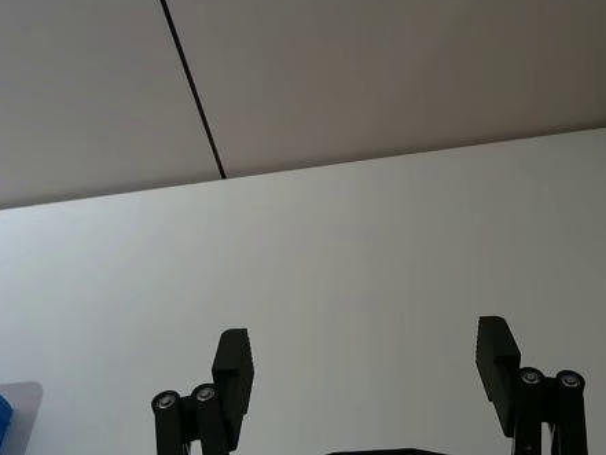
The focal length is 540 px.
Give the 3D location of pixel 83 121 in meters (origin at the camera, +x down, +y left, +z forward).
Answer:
(-0.101, 0.207, 0.524)

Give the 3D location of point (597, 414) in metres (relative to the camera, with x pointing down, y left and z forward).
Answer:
(0.117, -0.183, 0.326)

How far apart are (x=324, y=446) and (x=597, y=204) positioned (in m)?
0.304

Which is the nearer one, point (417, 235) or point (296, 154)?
point (417, 235)

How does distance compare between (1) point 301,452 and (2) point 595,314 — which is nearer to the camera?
(1) point 301,452

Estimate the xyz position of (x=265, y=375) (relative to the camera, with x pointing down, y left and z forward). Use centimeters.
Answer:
(10.4, 2.5, 39.0)

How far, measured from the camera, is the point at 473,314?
0.393 meters

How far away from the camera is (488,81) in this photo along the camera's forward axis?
48.6 centimetres

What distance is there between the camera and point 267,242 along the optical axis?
1.582ft

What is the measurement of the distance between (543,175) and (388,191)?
14.5 centimetres

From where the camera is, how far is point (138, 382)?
406 millimetres

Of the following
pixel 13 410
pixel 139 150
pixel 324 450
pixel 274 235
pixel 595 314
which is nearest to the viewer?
pixel 324 450

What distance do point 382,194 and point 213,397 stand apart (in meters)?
0.376

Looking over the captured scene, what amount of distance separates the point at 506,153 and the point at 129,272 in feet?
1.202

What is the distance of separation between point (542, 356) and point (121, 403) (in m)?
0.293

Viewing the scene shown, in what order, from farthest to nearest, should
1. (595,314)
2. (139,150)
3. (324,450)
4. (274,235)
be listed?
(139,150), (274,235), (595,314), (324,450)

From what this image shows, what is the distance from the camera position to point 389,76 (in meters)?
0.484

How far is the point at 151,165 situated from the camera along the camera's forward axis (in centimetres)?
55.9

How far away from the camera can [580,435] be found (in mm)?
124

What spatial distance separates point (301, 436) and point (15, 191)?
1.354ft

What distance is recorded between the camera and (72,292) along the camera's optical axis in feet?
1.581

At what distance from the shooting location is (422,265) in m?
0.435

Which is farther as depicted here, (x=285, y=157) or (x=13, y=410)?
(x=285, y=157)
